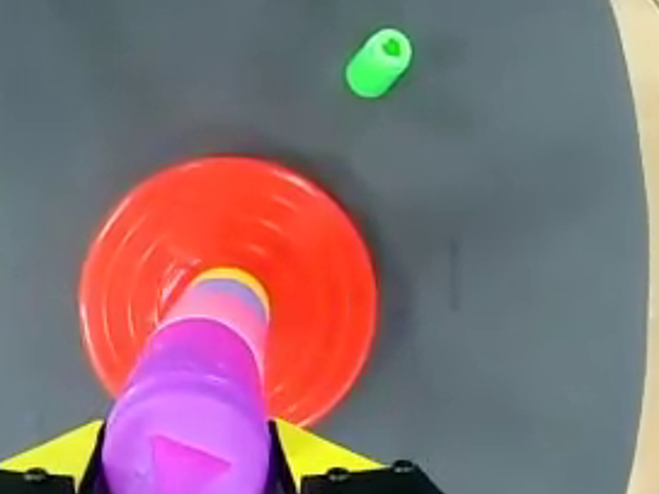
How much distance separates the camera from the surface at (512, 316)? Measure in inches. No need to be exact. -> approximately 13 inches
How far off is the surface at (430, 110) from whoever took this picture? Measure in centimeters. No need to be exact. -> approximately 32 centimeters
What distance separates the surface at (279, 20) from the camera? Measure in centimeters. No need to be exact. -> approximately 30 centimeters
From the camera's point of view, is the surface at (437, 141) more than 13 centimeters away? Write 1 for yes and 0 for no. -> 1
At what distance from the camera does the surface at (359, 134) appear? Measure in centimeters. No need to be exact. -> approximately 31 centimeters
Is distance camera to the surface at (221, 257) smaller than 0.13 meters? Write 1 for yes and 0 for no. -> 0
